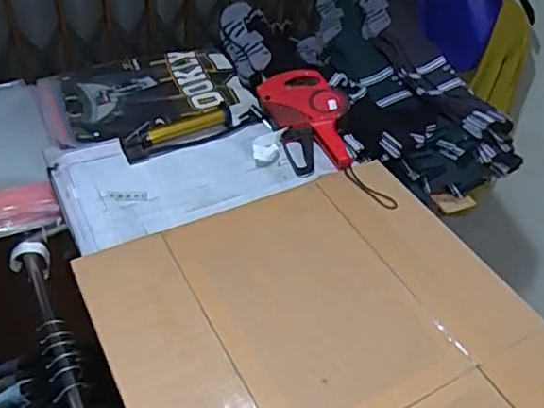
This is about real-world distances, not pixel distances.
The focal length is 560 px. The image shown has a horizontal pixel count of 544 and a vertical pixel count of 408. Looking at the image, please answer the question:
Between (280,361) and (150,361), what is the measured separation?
0.152 metres

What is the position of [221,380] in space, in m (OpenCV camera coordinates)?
(-0.057, 0.199, 0.634)

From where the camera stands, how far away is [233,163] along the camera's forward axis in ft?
3.072

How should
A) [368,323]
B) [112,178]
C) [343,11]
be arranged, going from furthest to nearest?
[343,11] > [112,178] > [368,323]

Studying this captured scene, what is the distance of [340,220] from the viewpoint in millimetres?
805

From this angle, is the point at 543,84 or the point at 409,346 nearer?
the point at 409,346

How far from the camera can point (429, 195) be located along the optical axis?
1.134 meters

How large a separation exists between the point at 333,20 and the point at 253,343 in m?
0.942

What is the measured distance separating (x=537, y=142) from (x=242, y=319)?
1474mm

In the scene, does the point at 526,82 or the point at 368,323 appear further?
the point at 526,82

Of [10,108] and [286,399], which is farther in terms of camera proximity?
[10,108]

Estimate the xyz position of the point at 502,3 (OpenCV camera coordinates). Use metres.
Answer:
(0.615, -0.536, 1.531)

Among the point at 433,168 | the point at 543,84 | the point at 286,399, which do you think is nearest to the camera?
the point at 286,399

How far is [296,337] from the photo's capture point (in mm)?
689

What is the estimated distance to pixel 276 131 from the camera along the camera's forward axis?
96.4 cm

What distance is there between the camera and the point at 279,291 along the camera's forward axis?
72.8 centimetres

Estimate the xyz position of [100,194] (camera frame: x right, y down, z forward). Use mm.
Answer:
(-258, -15, 836)

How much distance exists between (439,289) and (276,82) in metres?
0.479

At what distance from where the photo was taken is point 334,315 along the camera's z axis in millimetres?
709

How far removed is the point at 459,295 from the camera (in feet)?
2.505

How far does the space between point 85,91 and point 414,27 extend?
822mm

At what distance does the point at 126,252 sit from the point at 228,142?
30.6cm

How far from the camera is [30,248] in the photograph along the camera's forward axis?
0.939 m
